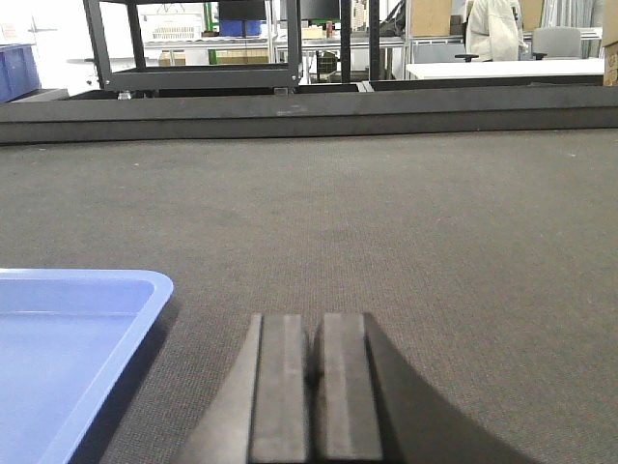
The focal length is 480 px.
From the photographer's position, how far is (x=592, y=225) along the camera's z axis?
20.65 inches

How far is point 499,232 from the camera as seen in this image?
51.9cm

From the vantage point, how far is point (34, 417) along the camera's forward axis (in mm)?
296

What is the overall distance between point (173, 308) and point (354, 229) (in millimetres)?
224

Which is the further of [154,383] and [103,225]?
[103,225]

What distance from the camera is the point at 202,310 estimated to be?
39.8 cm

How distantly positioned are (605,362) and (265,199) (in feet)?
1.384

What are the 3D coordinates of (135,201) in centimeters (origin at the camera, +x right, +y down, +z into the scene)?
(-23.0, -1.9, 63.9)

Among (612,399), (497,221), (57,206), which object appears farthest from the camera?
(57,206)

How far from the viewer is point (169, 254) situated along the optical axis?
0.494 metres

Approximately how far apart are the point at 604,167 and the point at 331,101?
1.488 ft

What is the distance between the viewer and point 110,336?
36.6cm

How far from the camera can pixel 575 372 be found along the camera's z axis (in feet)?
1.045

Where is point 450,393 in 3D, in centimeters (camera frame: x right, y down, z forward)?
(9.1, 11.4, 30.7)

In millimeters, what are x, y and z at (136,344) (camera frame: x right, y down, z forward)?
(-113, 85, 316)

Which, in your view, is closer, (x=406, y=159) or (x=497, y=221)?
(x=497, y=221)

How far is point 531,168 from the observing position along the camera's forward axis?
711 millimetres

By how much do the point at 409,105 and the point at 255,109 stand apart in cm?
28.7

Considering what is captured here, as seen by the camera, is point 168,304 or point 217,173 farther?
point 217,173

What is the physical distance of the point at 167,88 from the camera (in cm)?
145.7

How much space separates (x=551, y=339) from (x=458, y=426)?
31.9cm

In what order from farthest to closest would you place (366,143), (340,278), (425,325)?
(366,143), (340,278), (425,325)

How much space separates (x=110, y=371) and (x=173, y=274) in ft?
0.561
